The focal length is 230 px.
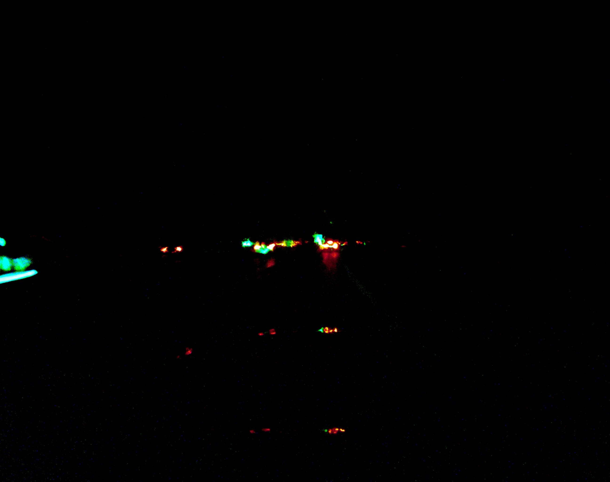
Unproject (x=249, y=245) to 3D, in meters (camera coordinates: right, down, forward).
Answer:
(-5.61, 0.58, 21.57)

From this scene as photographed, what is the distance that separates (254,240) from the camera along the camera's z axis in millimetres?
21529

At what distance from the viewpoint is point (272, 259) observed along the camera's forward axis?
18533 mm

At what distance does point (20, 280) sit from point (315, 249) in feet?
200

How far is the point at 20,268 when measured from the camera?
12.0 metres

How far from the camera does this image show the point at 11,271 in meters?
11.5

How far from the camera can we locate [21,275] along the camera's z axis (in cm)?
1141

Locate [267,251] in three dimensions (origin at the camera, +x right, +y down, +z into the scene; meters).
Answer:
(-3.92, 1.05, 21.53)

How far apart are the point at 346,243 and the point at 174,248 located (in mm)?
40630

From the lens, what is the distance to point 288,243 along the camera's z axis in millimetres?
55025

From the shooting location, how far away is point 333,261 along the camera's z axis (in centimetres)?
1654

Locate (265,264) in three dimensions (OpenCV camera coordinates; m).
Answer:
(-2.86, 1.64, 15.06)

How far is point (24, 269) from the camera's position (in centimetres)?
1205

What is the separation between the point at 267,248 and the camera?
21587 millimetres

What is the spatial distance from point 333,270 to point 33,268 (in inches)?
647
